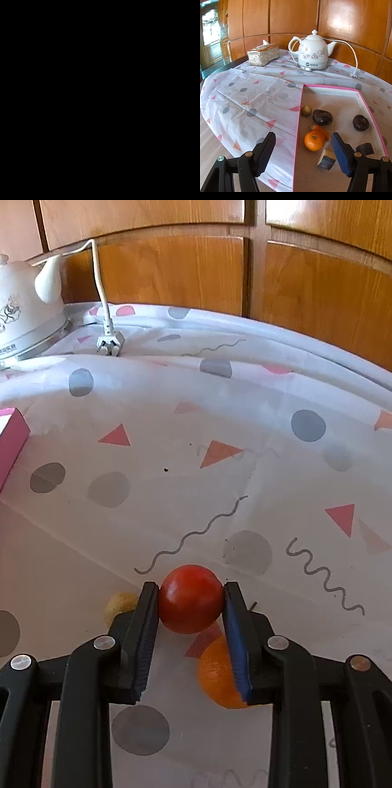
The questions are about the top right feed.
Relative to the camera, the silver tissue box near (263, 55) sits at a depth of 465 mm.
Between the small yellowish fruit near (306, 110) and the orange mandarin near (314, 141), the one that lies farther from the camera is the small yellowish fruit.
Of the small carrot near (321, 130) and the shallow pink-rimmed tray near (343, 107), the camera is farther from the shallow pink-rimmed tray.
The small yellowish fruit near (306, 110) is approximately 25 mm in width.
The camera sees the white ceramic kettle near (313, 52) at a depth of 399 mm.
